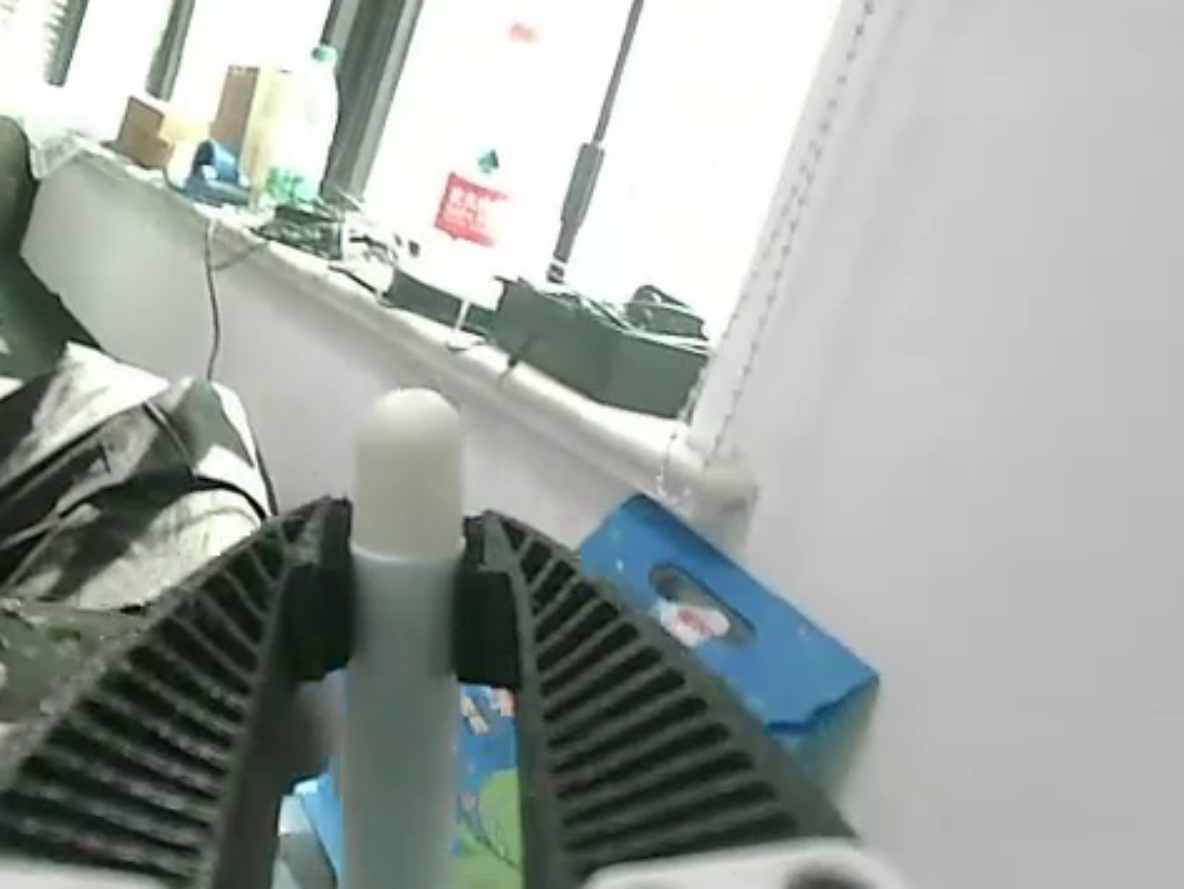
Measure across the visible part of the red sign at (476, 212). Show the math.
True size ≈ 5.1 cm
Edges: (440, 201), (500, 220)
Size in pixels = sqrt((500 - 440)^2 + (220 - 201)^2) = 63 px
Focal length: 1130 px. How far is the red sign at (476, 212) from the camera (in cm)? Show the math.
Depth = focal length * true size / size in pixels = 1130 * 5.1 / 63 = 91.5 cm
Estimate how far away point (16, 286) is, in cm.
152.9
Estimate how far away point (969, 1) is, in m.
0.56
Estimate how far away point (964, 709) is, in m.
0.48
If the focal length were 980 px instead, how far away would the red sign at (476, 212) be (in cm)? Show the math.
Depth = focal length * true size / size in pixels = 980 * 5.1 / 63 = 79.3 cm
